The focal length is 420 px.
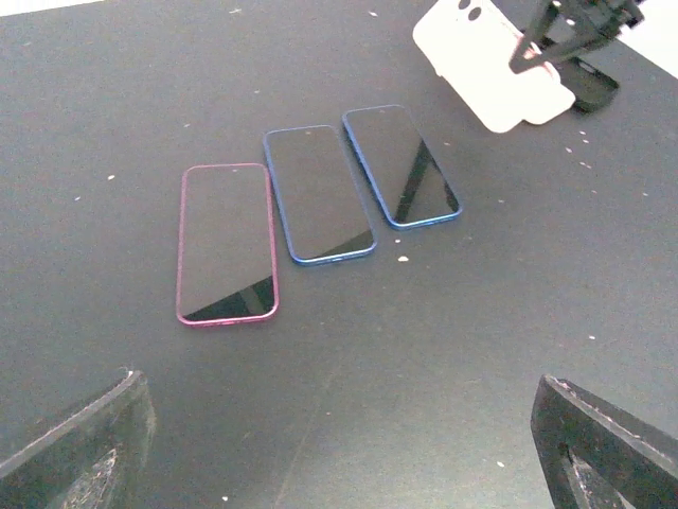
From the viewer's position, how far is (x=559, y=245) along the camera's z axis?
37.1 centimetres

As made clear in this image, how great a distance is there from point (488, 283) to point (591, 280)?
0.095 meters

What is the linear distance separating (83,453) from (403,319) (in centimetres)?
26.1

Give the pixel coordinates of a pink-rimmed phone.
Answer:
[227, 242]

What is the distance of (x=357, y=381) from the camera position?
286 millimetres

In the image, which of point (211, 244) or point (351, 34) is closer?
point (211, 244)

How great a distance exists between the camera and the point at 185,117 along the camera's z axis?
40.4 cm

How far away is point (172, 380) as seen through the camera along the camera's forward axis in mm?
273

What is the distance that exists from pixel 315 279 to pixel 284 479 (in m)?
0.140

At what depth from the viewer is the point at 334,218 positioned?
0.349 meters

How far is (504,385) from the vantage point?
0.296m

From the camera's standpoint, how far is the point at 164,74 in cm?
43.6

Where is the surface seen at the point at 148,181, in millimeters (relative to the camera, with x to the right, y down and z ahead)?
(-165, -66, 358)

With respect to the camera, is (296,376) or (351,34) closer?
(296,376)

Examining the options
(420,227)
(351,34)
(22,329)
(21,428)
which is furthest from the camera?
(351,34)

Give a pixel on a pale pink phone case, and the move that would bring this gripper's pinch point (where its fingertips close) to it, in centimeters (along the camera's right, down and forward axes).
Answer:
(487, 64), offset (15.1, -23.2, 32.8)

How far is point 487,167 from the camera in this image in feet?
1.361

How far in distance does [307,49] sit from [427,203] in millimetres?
256

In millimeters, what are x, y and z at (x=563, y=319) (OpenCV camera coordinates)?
(178, 49, 331)
